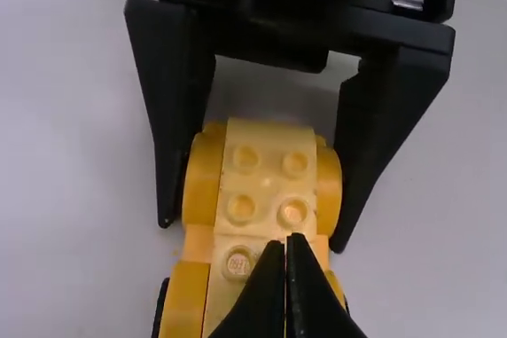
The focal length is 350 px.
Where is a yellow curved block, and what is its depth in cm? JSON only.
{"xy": [183, 307], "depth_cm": 9.6}
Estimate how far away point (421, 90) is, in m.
0.107
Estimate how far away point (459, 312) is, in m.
0.144
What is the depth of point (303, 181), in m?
0.118
